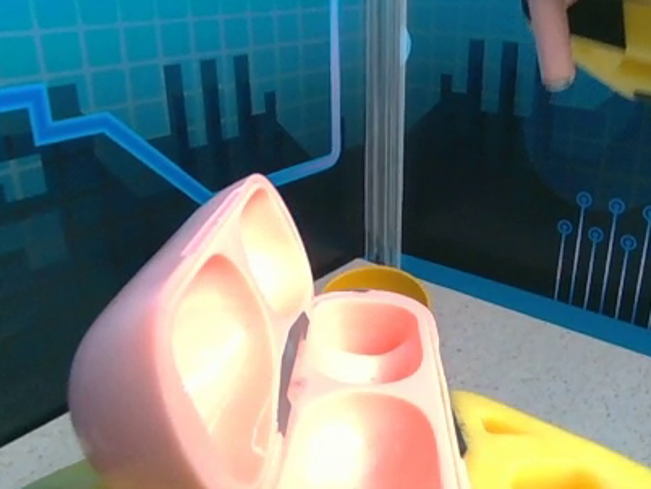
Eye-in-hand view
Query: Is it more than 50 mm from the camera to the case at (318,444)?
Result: Yes.
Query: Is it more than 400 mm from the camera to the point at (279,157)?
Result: Yes.
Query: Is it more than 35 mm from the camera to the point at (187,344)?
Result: Yes.
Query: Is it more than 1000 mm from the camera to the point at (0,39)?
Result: No.
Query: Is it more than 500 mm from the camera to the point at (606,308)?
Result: Yes.
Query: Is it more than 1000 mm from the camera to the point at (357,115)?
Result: No.
